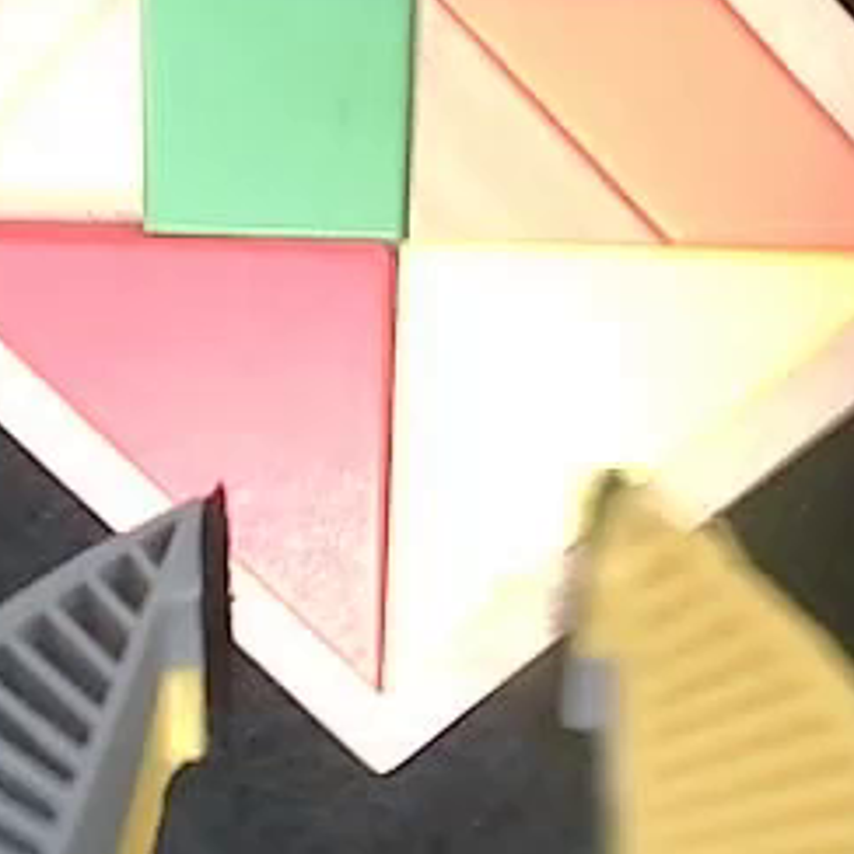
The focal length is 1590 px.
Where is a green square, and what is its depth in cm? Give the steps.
Location: (274, 99)
Edges: (146, 100), (412, 105)
Size in pixels = √((412 − 146)² + (105 − 100)²) = 266 px
True size ≈ 3.5 cm
Distance = focal length × true size ÷ size in pixels = 1590 × 3.5 ÷ 266 = 20.9 cm
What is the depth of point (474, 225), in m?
0.21
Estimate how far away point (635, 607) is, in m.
0.11
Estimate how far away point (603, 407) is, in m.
0.22
